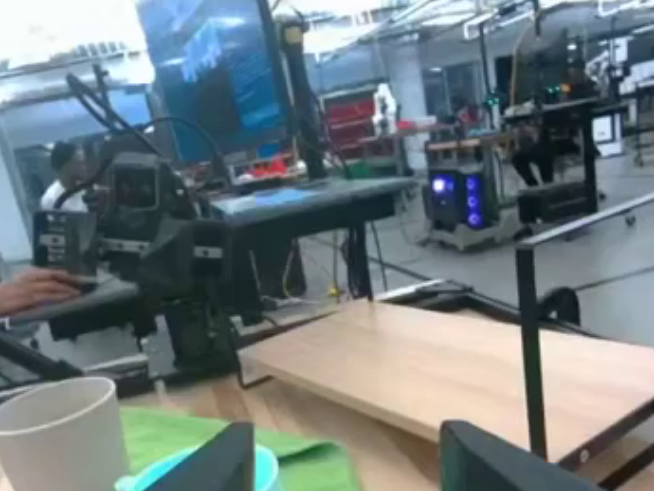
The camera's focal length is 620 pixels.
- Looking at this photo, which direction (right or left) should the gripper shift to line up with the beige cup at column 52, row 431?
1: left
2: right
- 1
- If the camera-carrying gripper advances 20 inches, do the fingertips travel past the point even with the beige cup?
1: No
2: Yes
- 2
